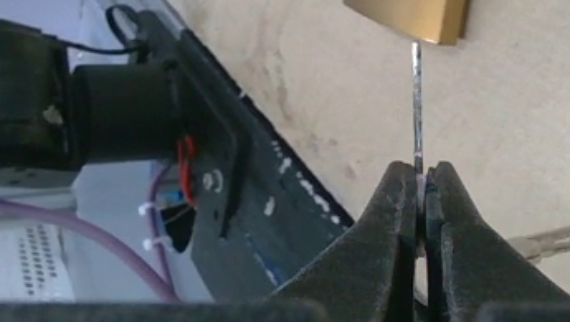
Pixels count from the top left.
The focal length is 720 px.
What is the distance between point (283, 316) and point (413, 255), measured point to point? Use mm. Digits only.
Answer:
64
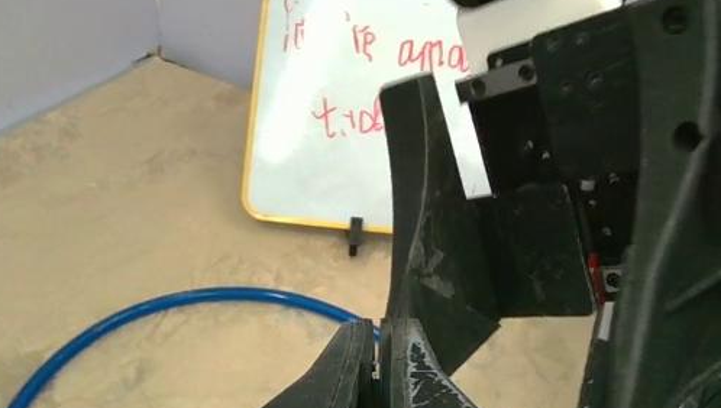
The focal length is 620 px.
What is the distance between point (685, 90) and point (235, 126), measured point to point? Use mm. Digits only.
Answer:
731
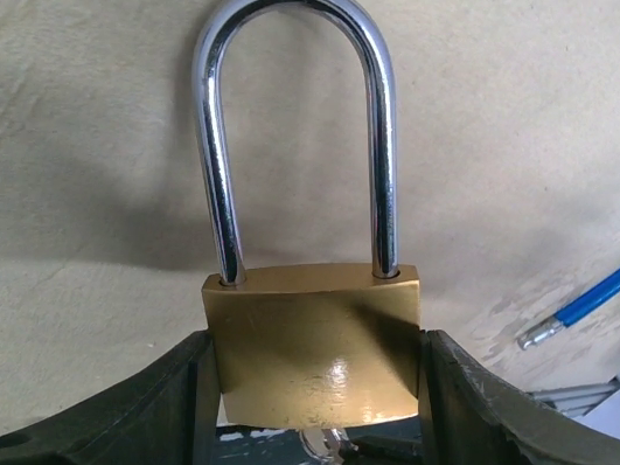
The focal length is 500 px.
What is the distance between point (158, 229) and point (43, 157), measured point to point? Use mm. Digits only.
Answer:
37
